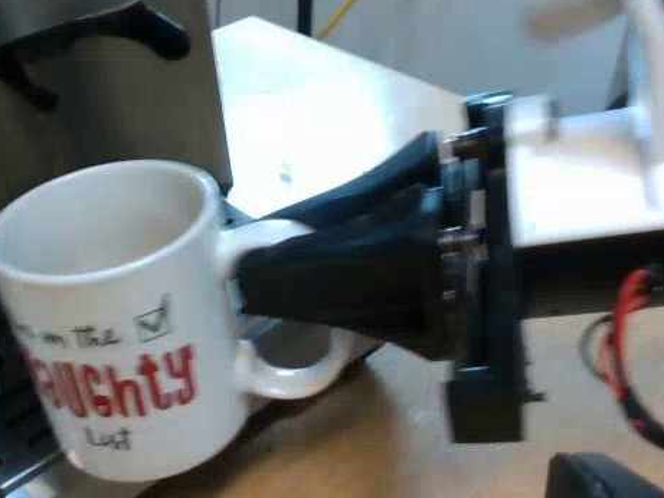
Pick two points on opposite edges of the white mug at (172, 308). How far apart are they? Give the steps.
Real size ~ 11.3 cm
Edge pixels: (113, 164), (227, 443)
Size in pixels = sqrt((227 - 113)**2 + (443 - 164)**2) = 301 px
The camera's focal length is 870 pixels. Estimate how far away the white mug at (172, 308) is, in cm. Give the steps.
Depth = focal length * real size / size in pixels = 870 * 11.3 / 301 = 32.7 cm
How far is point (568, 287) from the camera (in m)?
0.253
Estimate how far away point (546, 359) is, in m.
0.485
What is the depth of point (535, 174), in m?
0.248
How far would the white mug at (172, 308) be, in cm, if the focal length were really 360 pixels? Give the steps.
Depth = focal length * real size / size in pixels = 360 * 11.3 / 301 = 13.5 cm
